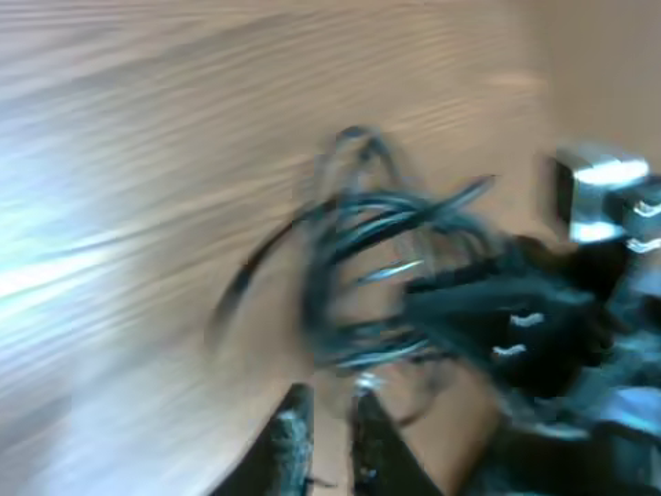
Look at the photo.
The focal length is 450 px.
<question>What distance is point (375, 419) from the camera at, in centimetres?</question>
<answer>7.5 centimetres</answer>
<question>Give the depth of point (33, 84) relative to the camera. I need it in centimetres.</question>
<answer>25.4 centimetres</answer>
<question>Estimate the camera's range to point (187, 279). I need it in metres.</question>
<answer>0.298 metres</answer>
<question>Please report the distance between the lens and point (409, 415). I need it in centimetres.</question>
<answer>42.4 centimetres</answer>
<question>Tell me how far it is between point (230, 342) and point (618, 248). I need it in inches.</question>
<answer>9.5 inches</answer>
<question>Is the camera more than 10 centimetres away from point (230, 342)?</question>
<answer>Yes</answer>
